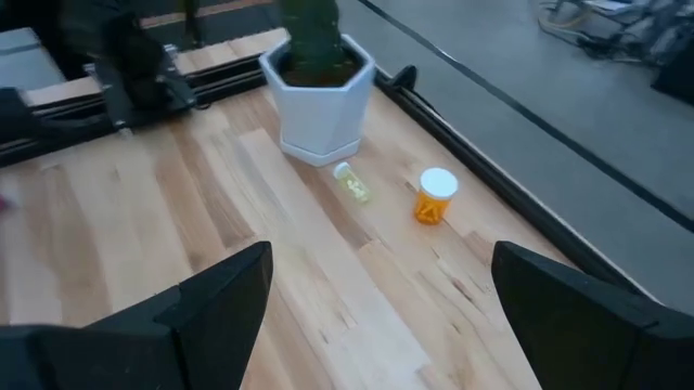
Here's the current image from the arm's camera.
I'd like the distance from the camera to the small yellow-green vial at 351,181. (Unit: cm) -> Approx. 50.5 centimeters
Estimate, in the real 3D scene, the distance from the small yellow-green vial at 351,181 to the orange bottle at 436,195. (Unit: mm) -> Approx. 136 millimeters
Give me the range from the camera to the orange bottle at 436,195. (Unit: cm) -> Approx. 41.5 centimeters
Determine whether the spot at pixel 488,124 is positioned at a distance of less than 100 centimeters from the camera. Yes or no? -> No
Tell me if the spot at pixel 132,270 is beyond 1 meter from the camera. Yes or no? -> No
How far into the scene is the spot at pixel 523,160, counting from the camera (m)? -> Approx. 1.851 meters
